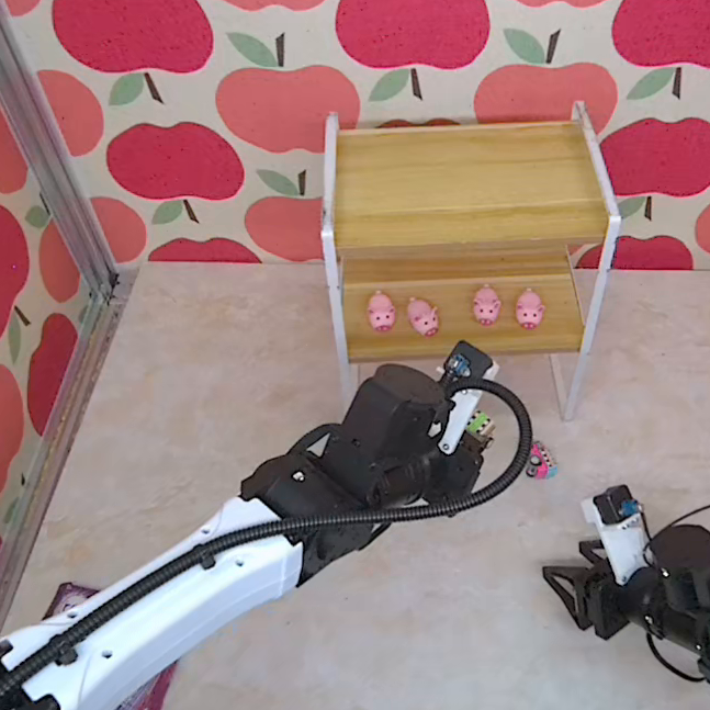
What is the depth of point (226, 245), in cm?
123.9
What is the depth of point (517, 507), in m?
0.990
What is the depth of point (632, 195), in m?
1.171
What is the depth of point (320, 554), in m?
0.566
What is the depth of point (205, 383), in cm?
111.0
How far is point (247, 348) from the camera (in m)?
1.152
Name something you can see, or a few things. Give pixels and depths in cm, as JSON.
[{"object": "pink toy pig", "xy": [381, 313], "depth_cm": 94.3}, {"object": "pink toy pig", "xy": [424, 318], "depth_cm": 93.6}, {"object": "pink toy pig front", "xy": [529, 307], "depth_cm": 95.0}, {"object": "wooden two-tier shelf white frame", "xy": [446, 240], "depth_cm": 80.2}]
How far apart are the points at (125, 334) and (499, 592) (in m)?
0.662
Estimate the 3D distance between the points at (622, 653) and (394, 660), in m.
0.249
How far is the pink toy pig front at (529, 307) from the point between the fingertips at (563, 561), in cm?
29.4
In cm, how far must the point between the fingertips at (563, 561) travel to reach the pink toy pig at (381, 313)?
35.2
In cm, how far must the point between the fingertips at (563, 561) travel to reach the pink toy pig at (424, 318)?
31.9
